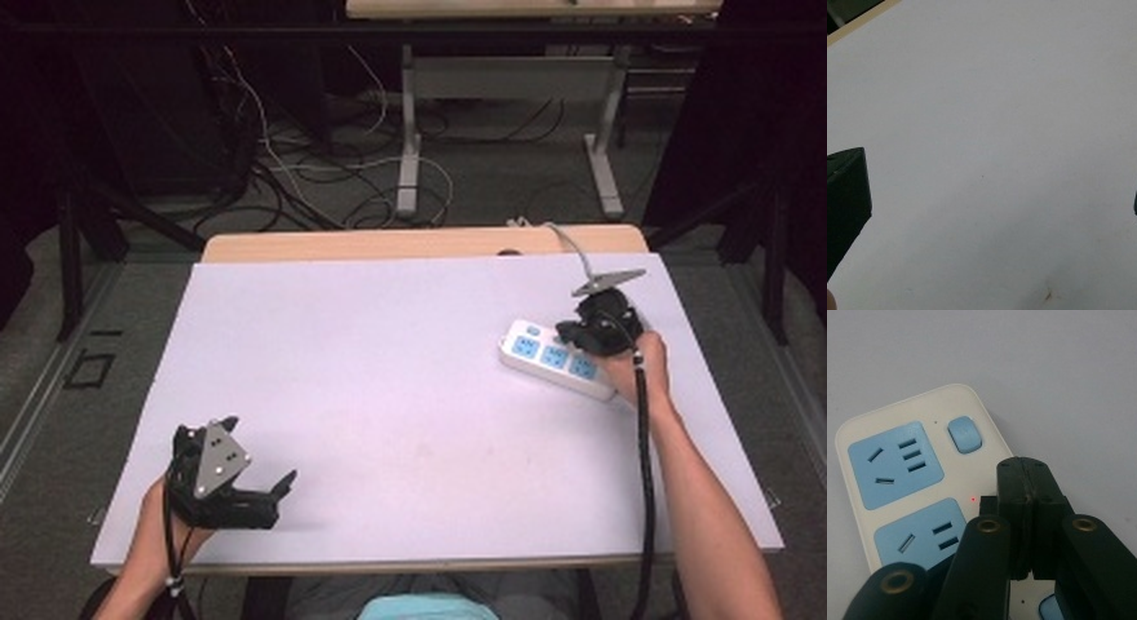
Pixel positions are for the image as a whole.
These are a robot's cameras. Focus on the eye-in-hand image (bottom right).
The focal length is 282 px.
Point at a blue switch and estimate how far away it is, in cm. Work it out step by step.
Pixel: (965, 434)
Edge pixels: (952, 440), (977, 429)
Apparent size = sqrt((977 - 952)^2 + (440 - 429)^2) = 27 px
Physical size: about 1.2 cm
Distance = focal length * physical size / apparent size = 282 * 1.2 / 27 = 12.5 cm
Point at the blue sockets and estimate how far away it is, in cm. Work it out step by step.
Pixel: (894, 464)
Edge pixels: (856, 479), (932, 447)
Apparent size = sqrt((932 - 856)^2 + (479 - 447)^2) = 82 px
Physical size: about 3.4 cm
Distance = focal length * physical size / apparent size = 282 * 3.4 / 82 = 11.7 cm
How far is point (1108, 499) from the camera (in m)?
0.148
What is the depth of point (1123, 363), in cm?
19.3
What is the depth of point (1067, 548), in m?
0.067
